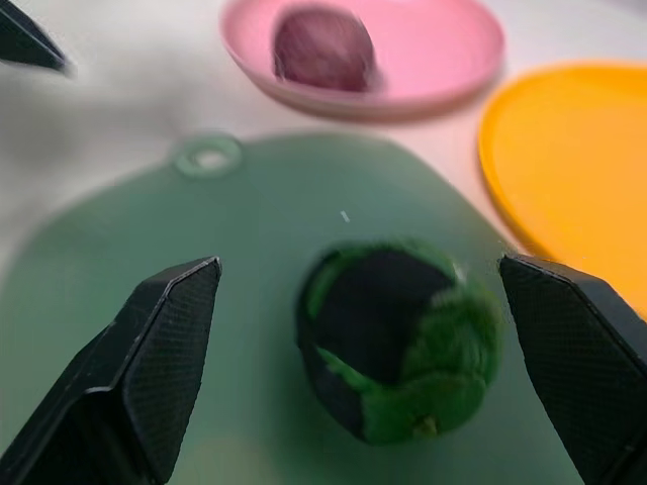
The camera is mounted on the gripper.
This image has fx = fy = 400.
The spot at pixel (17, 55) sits 0.150 m from the camera.
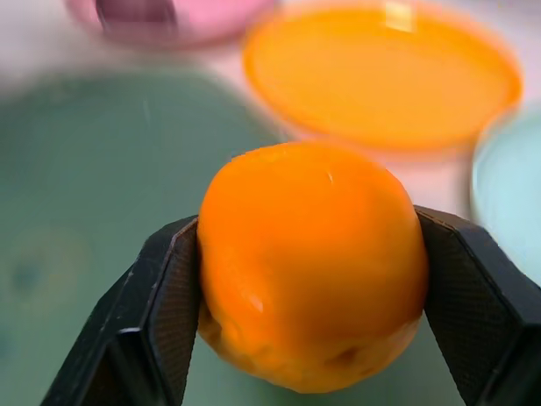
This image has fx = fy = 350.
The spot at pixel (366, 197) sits 0.081 m from the camera.
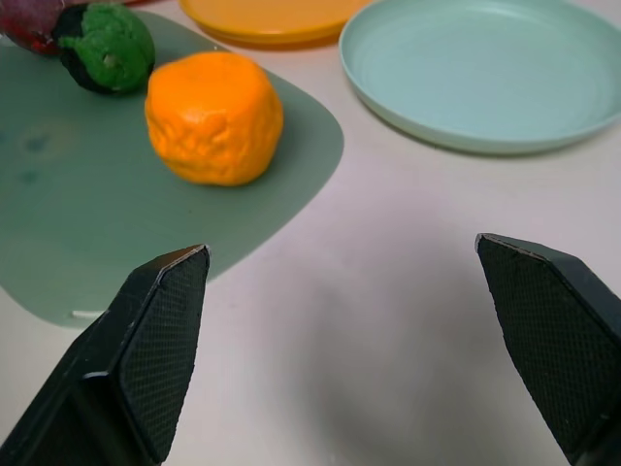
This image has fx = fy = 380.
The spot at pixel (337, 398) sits 0.145 m from the camera.
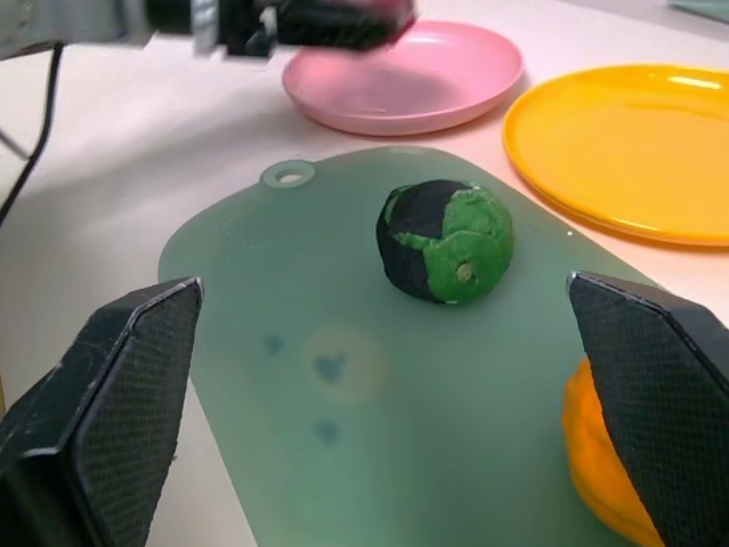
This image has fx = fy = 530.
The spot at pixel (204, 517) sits 0.191 m from the camera.
